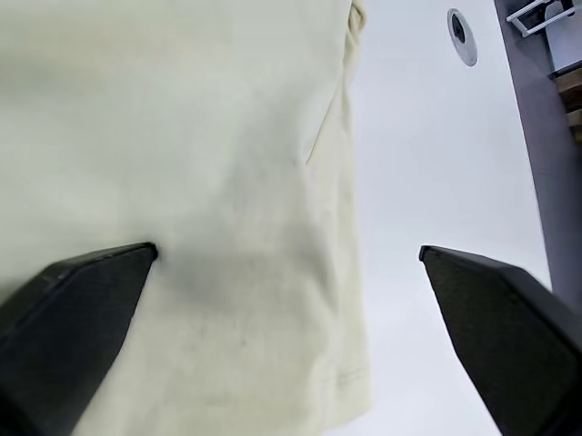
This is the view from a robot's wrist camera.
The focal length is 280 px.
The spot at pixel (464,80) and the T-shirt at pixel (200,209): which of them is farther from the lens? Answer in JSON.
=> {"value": "spot at pixel (464,80)"}
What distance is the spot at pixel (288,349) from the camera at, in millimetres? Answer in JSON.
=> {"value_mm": 112}
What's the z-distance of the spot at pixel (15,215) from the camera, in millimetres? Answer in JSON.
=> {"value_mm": 79}
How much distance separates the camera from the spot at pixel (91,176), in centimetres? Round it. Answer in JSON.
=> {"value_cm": 9}
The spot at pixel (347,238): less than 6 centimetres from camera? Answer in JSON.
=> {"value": false}
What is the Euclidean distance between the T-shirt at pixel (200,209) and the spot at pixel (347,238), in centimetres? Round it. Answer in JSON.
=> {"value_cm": 8}
